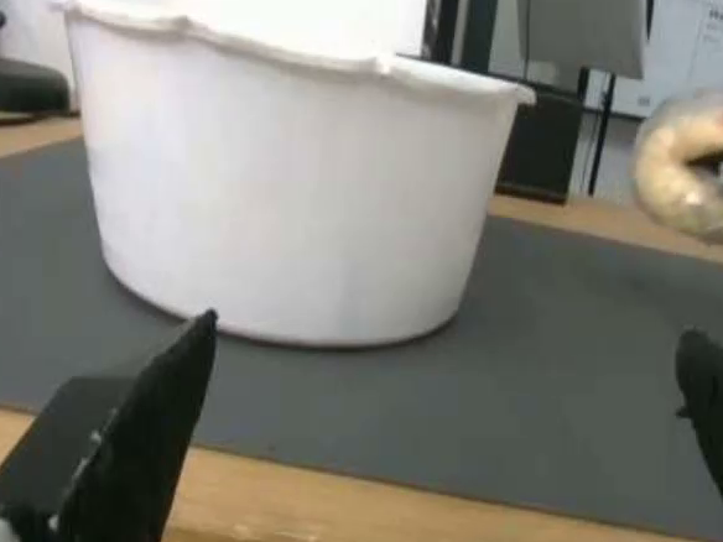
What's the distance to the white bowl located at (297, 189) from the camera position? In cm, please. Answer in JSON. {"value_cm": 23.8}
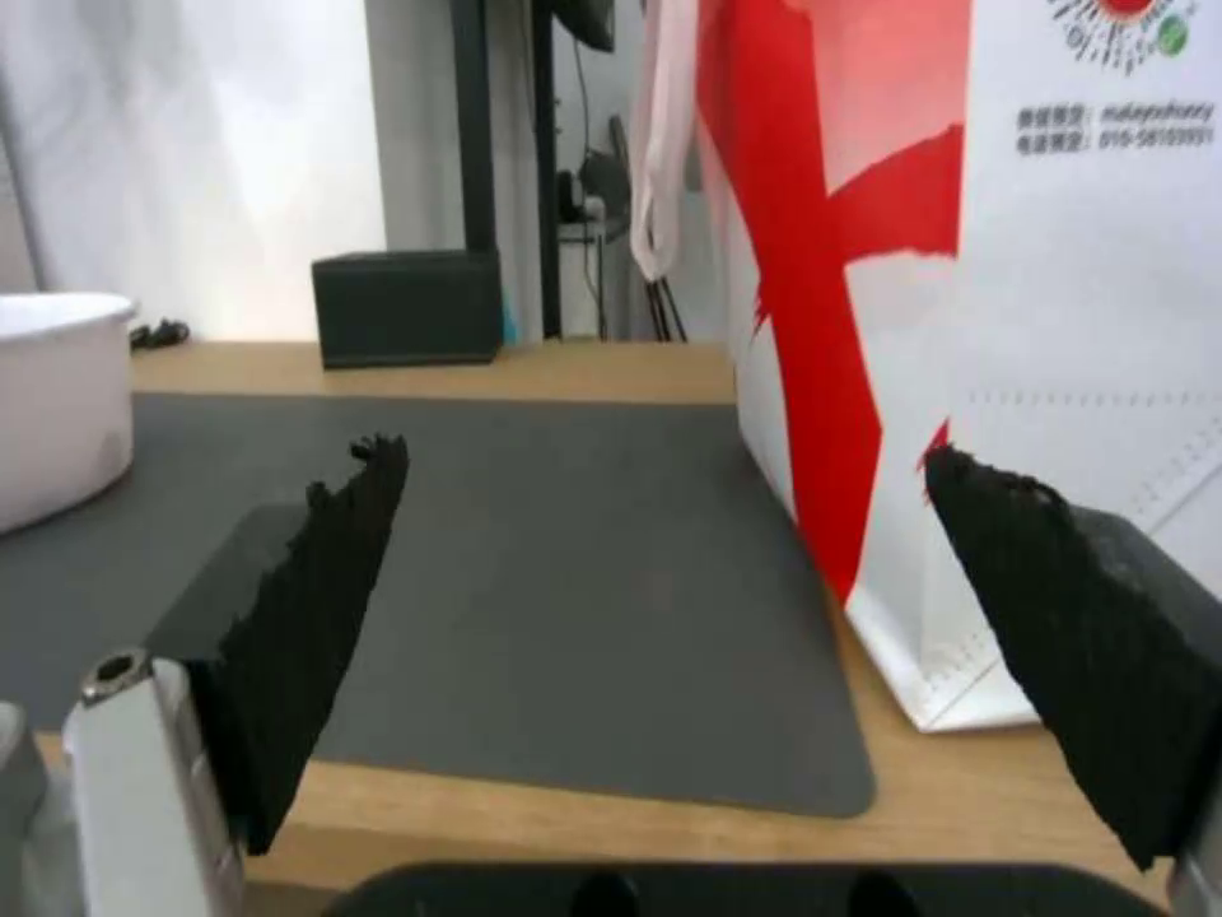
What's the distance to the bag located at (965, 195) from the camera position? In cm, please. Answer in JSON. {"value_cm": 19.7}
